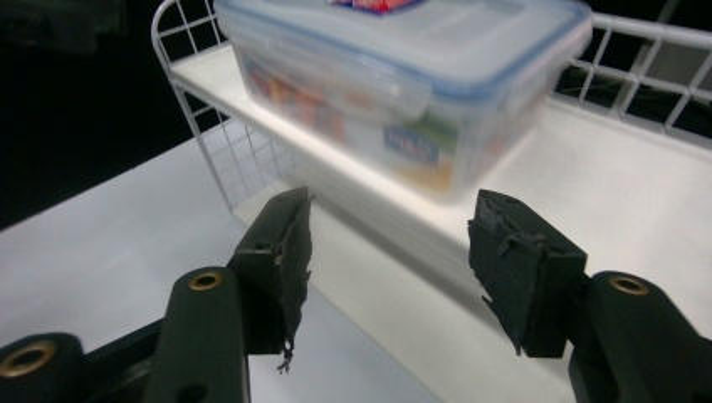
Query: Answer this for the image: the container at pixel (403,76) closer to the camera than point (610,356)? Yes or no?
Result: No
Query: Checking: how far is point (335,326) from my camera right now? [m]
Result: 0.351 m
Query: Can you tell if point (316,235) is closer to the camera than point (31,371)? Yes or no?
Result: No
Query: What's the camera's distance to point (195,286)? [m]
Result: 0.068 m
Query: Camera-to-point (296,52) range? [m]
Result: 0.207 m
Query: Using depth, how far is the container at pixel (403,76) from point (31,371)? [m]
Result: 0.159 m
